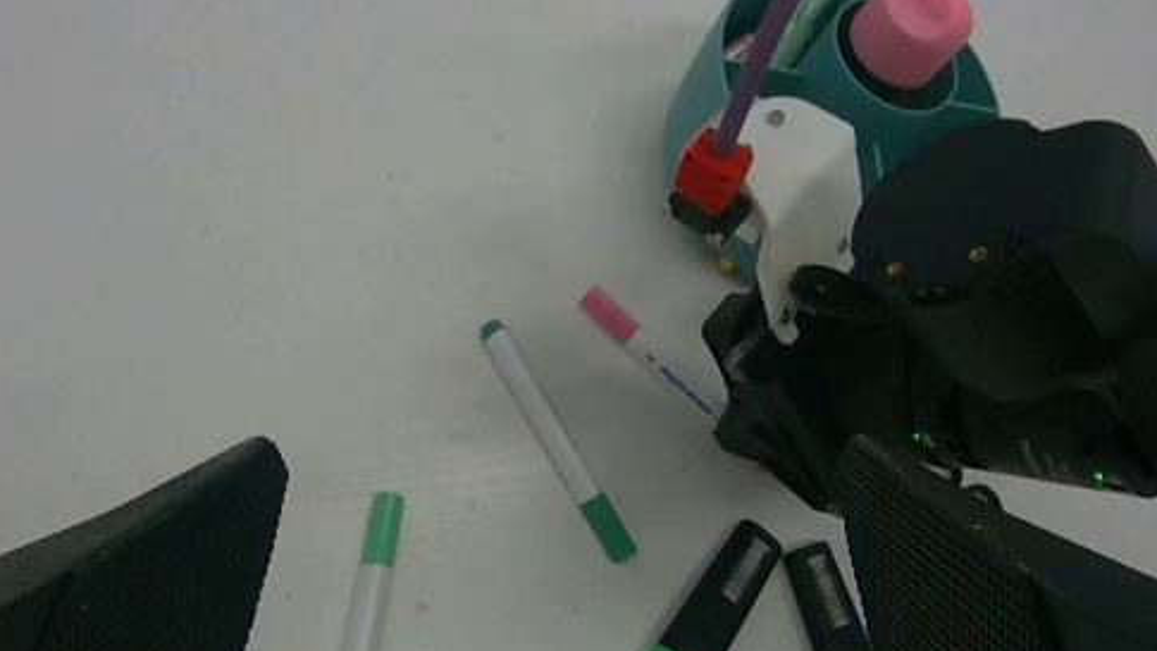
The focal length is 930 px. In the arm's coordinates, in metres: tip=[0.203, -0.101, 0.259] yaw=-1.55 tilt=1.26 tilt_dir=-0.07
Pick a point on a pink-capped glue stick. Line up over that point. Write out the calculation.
Pink-capped glue stick: pixel (912, 27)
Spot straight below the gripper: (401, 646)
Error right in the picture ~ 0.168 m
Error up in the picture ~ 0.224 m
Picture right, in the arm's axes = (cos(yaw), sin(yaw)) = (cos(-1.55), sin(-1.55)) = (0.021, -1.000)
Picture up, in the arm's axes = (-sin(yaw), cos(yaw)) = (1.000, 0.021)
Move = error right * picture right + error up * picture up = 0.168 * (0.021, -1.000) + 0.224 * (1.000, 0.021) = (0.228, -0.163) m
Goal = tip + move = (0.203, -0.101) + (0.228, -0.163) = (0.431, -0.264) m
Distance to move = sqrt(0.228**2 + (-0.163)**2) = 0.280 m
Already lined up (within 0.02 m)? 0.280 >= 0.02, so no
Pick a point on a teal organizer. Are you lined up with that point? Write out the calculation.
Teal organizer: pixel (891, 125)
Spot straight below the gripper: (401, 646)
Error right in the picture ~ 0.180 m
Error up in the picture ~ 0.208 m
Picture right, in the arm's axes = (cos(yaw), sin(yaw)) = (cos(-1.55), sin(-1.55)) = (0.021, -1.000)
Picture up, in the arm's axes = (-sin(yaw), cos(yaw)) = (1.000, 0.021)
Move = error right * picture right + error up * picture up = 0.180 * (0.021, -1.000) + 0.208 * (1.000, 0.021) = (0.212, -0.176) m
Goal = tip + move = (0.203, -0.101) + (0.212, -0.176) = (0.415, -0.277) m
Distance to move = sqrt(0.212**2 + (-0.176)**2) = 0.276 m
Lined up (within 0.02 m)? 0.276 >= 0.02, so no
